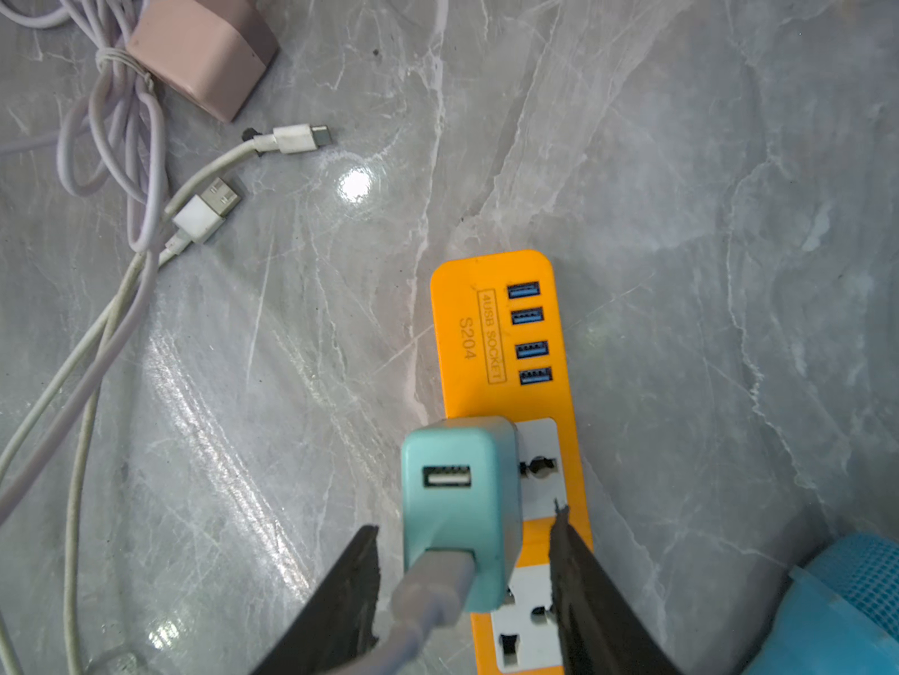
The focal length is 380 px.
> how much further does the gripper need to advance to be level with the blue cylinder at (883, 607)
About 16 millimetres
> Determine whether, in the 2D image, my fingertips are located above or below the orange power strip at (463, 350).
Below
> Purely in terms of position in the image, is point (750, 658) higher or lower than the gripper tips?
Lower
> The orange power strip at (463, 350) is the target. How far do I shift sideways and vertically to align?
Left by 2 millimetres, up by 16 millimetres
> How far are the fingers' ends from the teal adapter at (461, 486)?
About 14 millimetres
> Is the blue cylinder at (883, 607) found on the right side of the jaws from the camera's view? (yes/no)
Yes
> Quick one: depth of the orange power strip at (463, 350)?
About 146 millimetres
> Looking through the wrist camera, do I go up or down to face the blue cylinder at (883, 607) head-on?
Down
